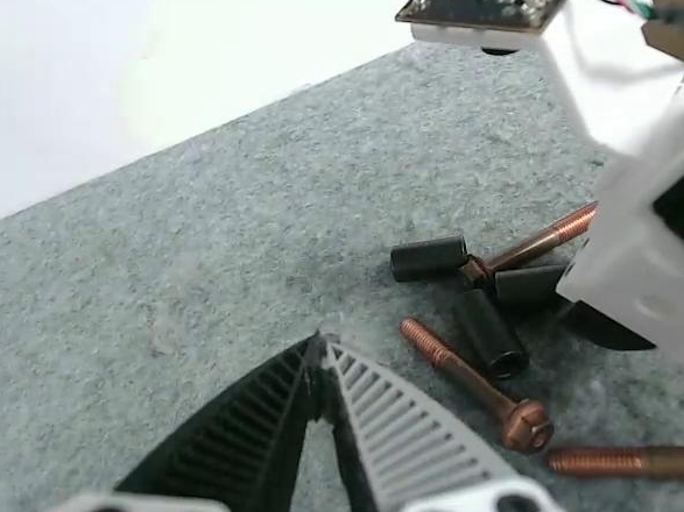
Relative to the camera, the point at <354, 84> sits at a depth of 406 millimeters.
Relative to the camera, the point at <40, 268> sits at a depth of 368 millimeters.
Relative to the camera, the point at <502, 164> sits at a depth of 286 millimeters.
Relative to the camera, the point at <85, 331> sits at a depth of 304 millimeters.
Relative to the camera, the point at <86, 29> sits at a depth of 371 millimeters.
